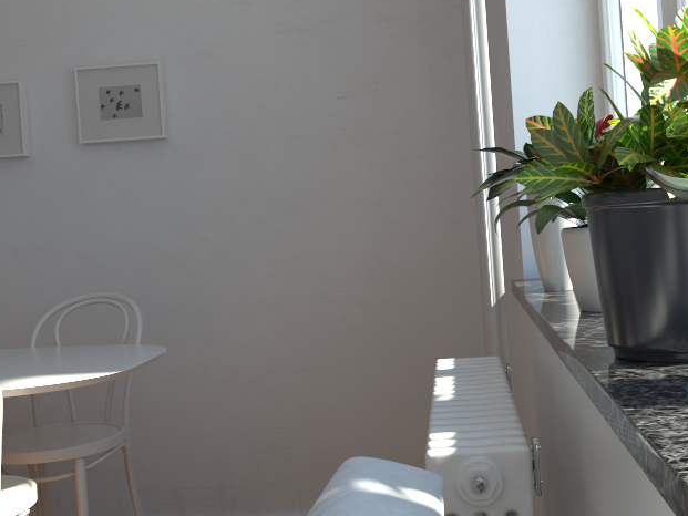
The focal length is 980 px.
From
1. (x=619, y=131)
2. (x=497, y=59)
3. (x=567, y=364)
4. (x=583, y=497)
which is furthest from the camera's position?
(x=497, y=59)

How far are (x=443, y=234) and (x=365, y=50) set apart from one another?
0.71 m

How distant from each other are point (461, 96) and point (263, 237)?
0.87 m

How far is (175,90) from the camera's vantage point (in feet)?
11.7

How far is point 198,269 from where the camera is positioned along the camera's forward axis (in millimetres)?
3583

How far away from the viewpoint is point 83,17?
11.8 feet

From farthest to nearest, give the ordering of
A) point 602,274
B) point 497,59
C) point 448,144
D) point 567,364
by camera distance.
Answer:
point 448,144, point 497,59, point 567,364, point 602,274

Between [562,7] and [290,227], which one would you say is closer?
[562,7]

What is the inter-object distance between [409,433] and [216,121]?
1316 mm

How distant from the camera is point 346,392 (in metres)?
3.55

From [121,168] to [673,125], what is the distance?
2.79 meters

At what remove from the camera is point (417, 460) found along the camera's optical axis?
353 centimetres

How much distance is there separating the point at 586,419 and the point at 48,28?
114 inches

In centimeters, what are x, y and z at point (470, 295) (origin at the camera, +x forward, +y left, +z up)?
(348, -45, -13)

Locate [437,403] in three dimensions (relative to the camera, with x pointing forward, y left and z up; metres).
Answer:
(1.71, -0.16, -0.25)

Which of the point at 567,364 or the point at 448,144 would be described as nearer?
the point at 567,364

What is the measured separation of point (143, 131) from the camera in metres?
3.54

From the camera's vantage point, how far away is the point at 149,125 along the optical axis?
3.53 metres

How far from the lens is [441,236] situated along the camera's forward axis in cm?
348

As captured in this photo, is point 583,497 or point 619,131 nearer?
point 619,131

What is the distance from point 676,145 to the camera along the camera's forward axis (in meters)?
1.01

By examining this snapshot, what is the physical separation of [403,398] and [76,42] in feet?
5.73

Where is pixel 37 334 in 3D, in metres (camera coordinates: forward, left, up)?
(3.25, 0.99, -0.25)
